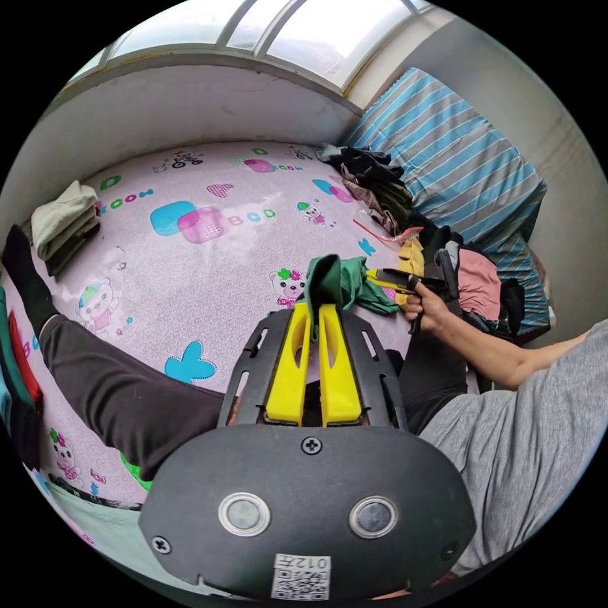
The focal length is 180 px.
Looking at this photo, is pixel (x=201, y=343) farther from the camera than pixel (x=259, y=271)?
nope
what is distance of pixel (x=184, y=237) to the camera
roughly 18.0 in
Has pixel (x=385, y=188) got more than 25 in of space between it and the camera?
yep
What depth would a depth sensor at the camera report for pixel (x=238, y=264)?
roughly 19.4 in
